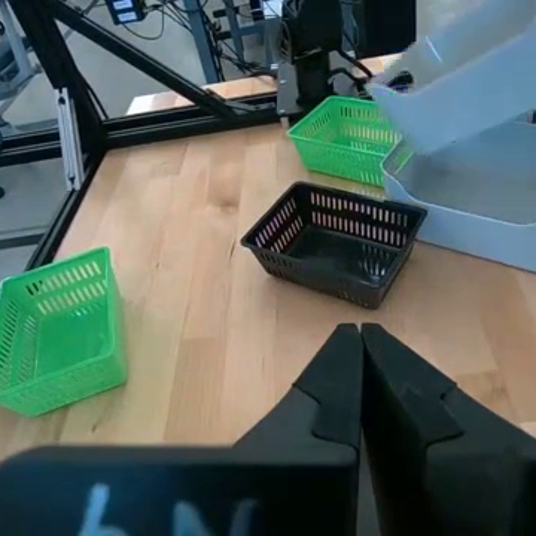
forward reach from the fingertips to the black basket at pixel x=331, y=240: 42.0 cm
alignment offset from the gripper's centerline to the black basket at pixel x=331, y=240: right by 1.1 cm / down by 10.7 cm
